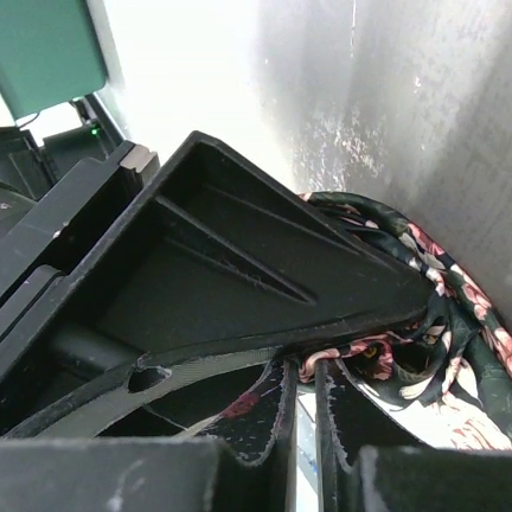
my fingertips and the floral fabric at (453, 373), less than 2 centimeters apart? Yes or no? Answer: No.
